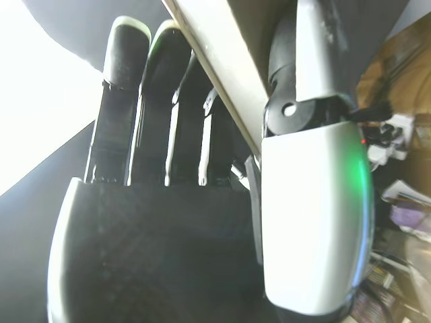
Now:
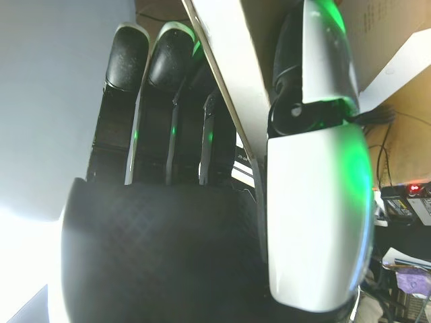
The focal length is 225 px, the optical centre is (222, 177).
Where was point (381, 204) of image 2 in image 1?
[407, 133]
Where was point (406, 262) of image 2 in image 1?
[409, 197]
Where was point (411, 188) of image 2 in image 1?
out of view
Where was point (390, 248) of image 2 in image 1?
[398, 181]
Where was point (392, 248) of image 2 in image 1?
[400, 182]
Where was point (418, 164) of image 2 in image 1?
out of view
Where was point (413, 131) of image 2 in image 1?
out of view
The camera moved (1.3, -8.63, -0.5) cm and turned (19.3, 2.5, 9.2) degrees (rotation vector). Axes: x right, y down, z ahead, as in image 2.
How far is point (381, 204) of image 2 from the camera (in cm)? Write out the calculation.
Same point in image 1: (407, 133)
Lens distortion: too large to triangulate
Depth by eye ≈ 84.6 cm
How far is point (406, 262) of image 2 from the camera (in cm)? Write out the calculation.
Same point in image 1: (409, 197)
Lens distortion: too large to triangulate
Depth by eye ≈ 88.9 cm
